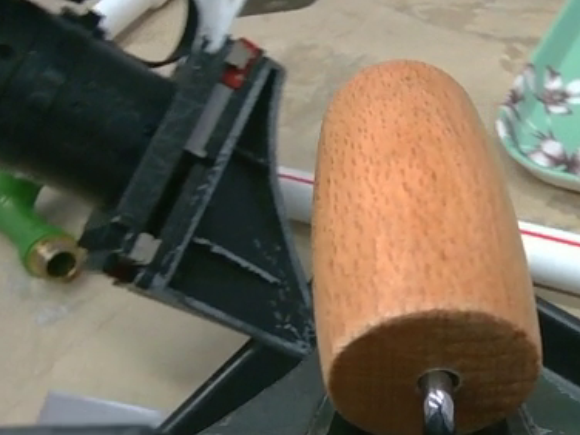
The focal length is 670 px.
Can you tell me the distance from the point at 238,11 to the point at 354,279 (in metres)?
0.20

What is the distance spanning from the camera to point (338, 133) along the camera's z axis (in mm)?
101

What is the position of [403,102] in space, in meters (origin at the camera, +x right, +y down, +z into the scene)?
(0.017, -0.017, 0.099)

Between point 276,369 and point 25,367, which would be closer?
point 276,369

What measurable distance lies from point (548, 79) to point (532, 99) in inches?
0.88

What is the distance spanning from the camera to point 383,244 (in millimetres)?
81

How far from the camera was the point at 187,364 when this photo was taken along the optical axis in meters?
0.32

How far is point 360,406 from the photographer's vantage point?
0.270 feet

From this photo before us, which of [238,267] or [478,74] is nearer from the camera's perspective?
[238,267]

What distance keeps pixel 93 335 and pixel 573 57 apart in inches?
11.95

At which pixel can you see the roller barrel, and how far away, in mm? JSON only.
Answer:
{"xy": [421, 244], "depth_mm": 79}

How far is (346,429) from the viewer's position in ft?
0.30

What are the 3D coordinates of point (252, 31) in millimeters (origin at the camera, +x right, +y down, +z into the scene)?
(-25, -136, 507)

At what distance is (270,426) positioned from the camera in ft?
0.28

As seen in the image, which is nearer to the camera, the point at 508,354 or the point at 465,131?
the point at 508,354

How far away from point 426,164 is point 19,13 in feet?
0.63

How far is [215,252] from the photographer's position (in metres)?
0.26

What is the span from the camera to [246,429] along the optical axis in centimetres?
8.5
